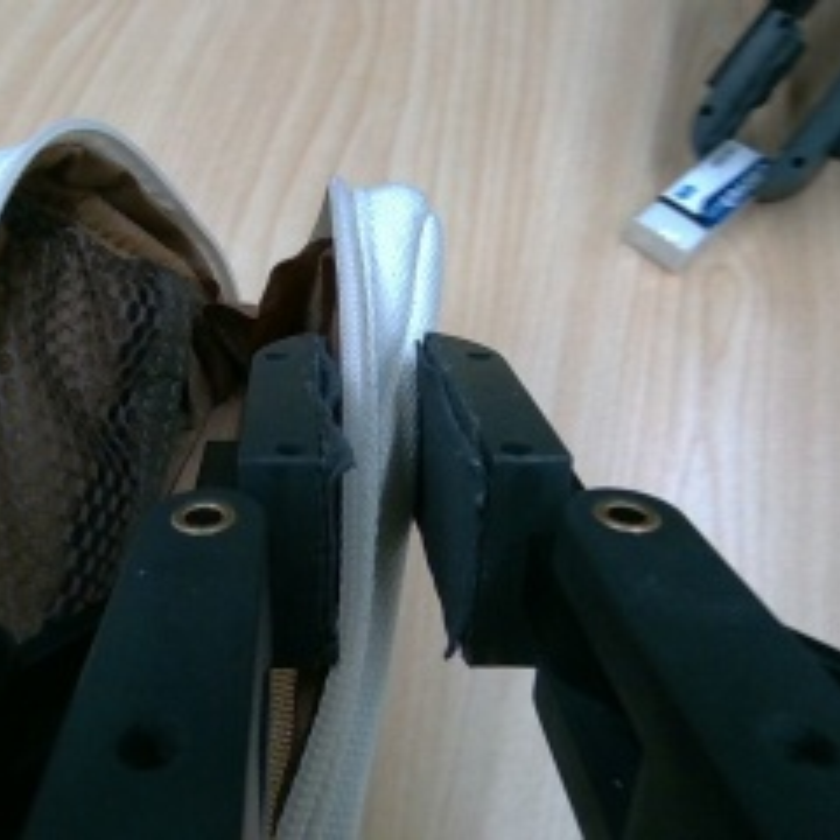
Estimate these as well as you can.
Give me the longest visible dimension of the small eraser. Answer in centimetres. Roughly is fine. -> 4 centimeters.
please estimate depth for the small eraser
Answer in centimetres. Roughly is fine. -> 21 centimeters.
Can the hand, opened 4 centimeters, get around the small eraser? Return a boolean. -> True
